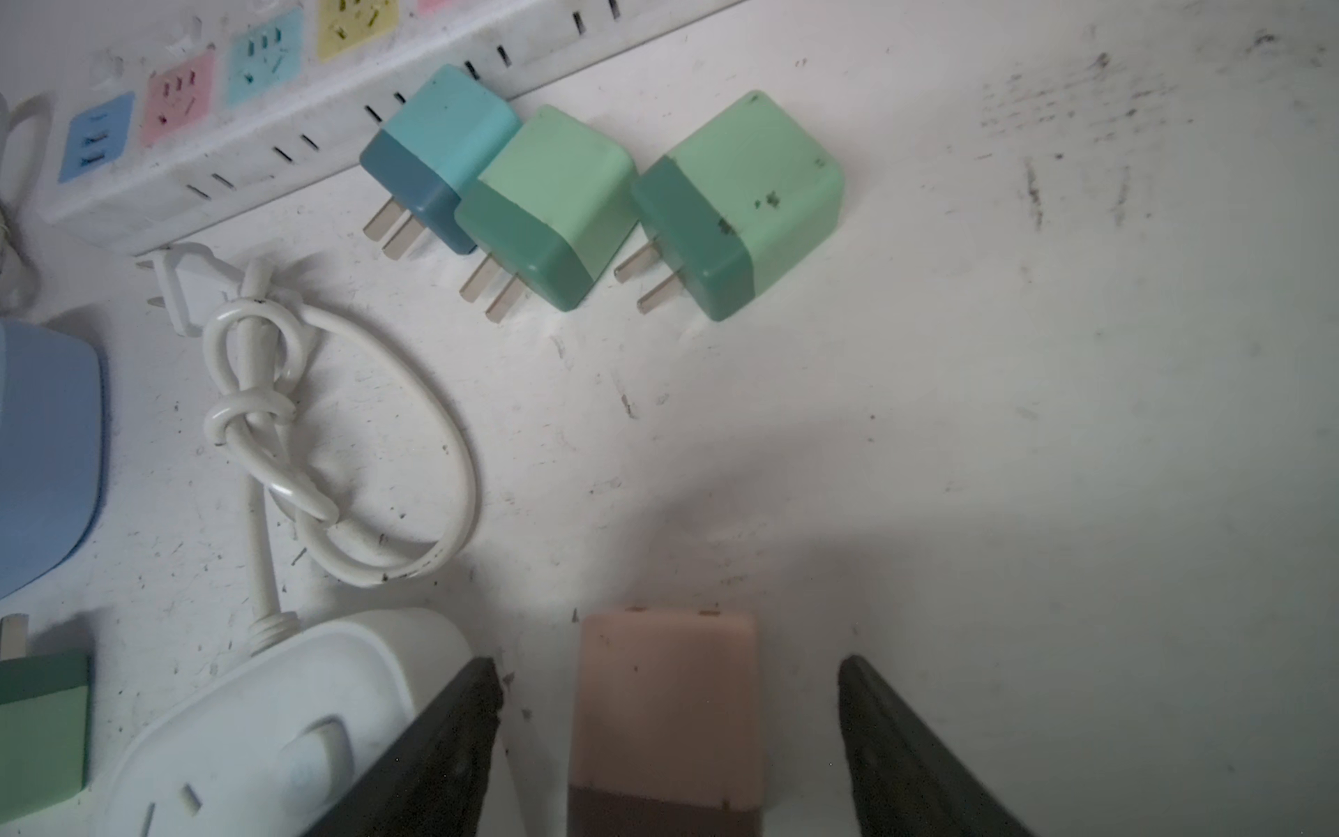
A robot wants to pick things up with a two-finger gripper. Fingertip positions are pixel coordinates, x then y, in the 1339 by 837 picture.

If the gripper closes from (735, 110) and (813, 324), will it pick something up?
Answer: Yes

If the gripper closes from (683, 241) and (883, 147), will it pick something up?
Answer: No

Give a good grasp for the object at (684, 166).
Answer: [[686, 130], [826, 324]]

